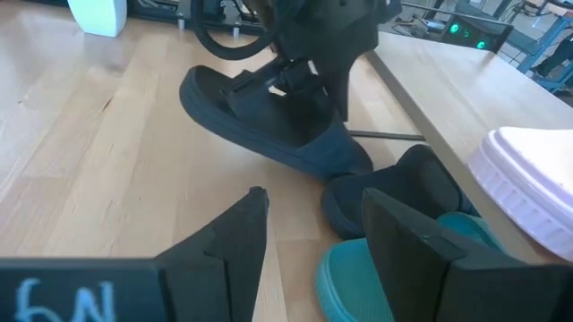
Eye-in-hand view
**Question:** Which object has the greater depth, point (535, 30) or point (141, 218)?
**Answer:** point (535, 30)

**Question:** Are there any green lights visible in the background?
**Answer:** Yes, a dark device in the background has green lights.

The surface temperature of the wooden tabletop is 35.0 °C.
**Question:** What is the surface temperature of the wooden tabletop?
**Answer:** 35.0 °C

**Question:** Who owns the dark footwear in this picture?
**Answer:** Can't tell from the photo.

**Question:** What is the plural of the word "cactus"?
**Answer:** The plural of "cactus" is "cacti" or "cactuses".

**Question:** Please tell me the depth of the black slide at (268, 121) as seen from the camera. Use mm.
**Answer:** 244

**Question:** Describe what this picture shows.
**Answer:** A robot gripper holds a dark slide-style shoe above a light wooden surface, with another dark shoe, teal items and a whitish item nearby, and the camera's own gripper fingers in the foreground.

